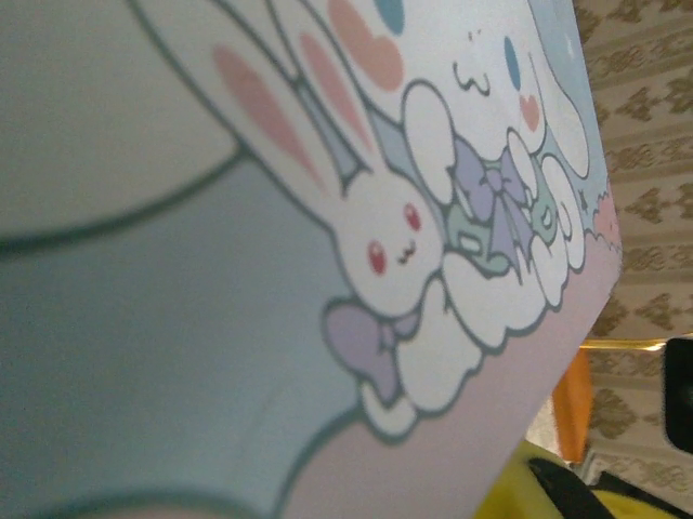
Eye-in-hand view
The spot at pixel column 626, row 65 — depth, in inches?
23.0 in.
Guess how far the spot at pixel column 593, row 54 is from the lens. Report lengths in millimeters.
610 mm.
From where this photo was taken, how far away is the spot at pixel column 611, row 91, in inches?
23.4 in.
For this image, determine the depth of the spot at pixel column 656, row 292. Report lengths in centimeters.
55.3 cm.
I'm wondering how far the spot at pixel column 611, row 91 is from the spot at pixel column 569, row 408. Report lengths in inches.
17.9 in.
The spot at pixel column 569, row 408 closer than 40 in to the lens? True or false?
True.
